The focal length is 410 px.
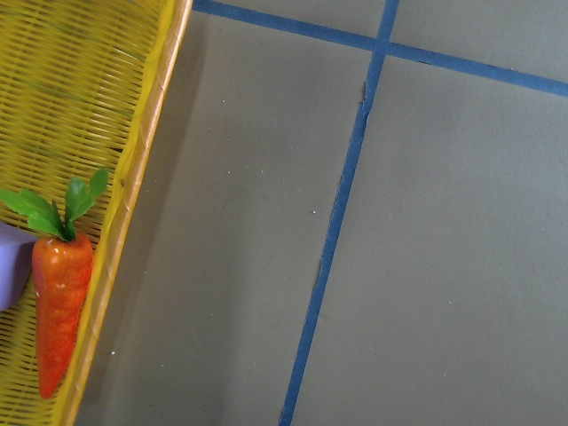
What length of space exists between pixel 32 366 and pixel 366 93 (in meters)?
0.363

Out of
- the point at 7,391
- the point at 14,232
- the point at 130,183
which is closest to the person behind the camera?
the point at 130,183

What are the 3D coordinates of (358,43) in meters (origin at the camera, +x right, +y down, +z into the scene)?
(0.057, -0.133, 0.323)

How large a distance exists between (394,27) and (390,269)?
0.193 m

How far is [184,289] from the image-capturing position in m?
0.347

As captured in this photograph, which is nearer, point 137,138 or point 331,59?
point 137,138

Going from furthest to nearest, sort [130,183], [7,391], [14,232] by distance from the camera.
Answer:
[7,391] > [14,232] > [130,183]

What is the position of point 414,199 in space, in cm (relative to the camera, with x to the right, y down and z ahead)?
(10.5, -1.0, 33.3)

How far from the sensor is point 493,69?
1.053 feet

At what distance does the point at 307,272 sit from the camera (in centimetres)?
34.3

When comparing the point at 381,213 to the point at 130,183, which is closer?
the point at 130,183

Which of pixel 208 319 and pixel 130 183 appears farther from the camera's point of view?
pixel 208 319

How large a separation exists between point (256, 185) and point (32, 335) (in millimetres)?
227

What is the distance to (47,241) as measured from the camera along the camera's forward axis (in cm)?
30.1

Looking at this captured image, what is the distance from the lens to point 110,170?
1.087ft

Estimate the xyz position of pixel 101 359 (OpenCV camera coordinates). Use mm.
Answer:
(-159, 128, 354)

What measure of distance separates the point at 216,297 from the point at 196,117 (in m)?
0.150

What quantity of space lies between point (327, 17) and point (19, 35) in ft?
0.795

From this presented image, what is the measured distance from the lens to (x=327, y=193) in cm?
33.6

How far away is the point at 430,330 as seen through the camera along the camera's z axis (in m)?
0.345

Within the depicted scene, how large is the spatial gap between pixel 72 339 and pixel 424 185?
307 millimetres

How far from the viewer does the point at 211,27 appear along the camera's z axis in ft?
1.062

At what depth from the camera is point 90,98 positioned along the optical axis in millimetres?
325
